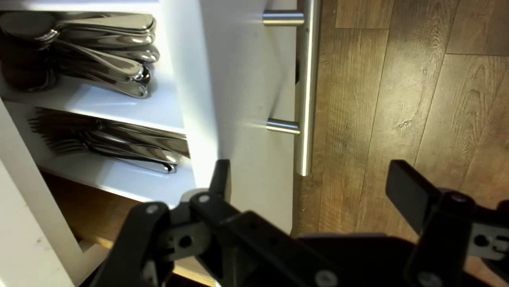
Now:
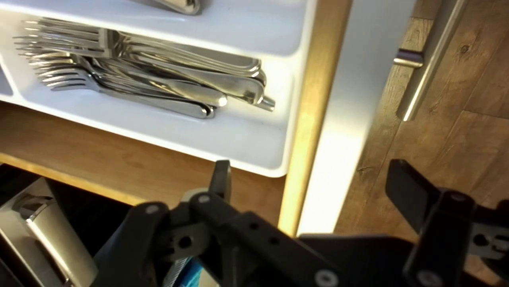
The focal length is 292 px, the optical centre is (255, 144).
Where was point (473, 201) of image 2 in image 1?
on the gripper
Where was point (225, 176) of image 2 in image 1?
on the gripper
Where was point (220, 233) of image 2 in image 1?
on the gripper
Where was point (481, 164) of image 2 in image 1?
out of view
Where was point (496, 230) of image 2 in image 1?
on the gripper
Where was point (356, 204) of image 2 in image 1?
hidden
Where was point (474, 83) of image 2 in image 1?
out of view
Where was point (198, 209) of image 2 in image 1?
on the gripper
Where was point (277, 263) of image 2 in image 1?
on the gripper
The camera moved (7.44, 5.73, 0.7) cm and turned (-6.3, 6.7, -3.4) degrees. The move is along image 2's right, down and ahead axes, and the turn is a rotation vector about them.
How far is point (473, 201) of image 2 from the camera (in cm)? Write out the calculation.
Same point in image 1: it moves with the camera, so can't triangulate
Depth ≈ 11.6 cm
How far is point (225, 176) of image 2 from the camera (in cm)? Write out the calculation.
Same point in image 1: it moves with the camera, so can't triangulate
Depth ≈ 13.7 cm
